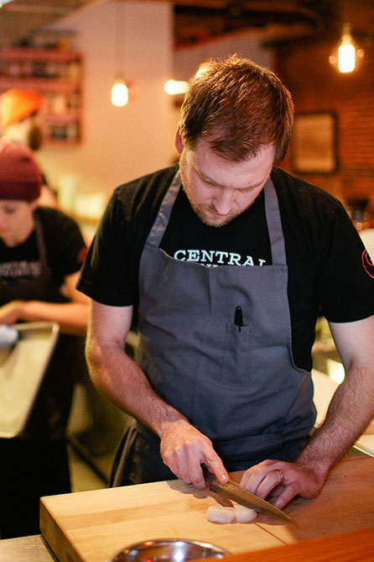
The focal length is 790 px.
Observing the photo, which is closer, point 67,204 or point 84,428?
point 84,428

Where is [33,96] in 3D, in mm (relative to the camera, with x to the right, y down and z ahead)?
(-894, -1077, 4489)

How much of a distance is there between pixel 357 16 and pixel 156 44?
7.90 ft

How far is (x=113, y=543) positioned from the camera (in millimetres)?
1238

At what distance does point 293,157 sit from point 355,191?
137cm

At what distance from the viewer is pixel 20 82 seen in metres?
7.53

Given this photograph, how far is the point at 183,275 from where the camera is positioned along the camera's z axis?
1774 mm

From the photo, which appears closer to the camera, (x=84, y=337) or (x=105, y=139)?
(x=84, y=337)

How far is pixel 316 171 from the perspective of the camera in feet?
34.6

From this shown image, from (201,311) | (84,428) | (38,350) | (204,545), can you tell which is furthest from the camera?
(84,428)

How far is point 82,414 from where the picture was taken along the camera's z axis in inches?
168

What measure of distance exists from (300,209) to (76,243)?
1375 mm

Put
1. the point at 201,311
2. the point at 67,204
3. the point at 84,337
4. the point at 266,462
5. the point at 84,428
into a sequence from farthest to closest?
the point at 67,204 > the point at 84,428 > the point at 84,337 > the point at 201,311 > the point at 266,462

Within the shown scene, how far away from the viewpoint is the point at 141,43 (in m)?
7.71

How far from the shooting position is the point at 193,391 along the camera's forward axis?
1770 millimetres

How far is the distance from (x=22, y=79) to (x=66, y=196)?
51.8 inches

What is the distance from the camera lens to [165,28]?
7.79 m

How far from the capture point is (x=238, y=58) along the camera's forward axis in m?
1.65

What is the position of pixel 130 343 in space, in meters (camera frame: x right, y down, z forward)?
(-0.26, 0.28, 3.55)

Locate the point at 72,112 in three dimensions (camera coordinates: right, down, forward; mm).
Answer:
(-1123, -1654, 7574)

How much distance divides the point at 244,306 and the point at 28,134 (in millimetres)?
3155

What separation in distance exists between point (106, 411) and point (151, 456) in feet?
6.95
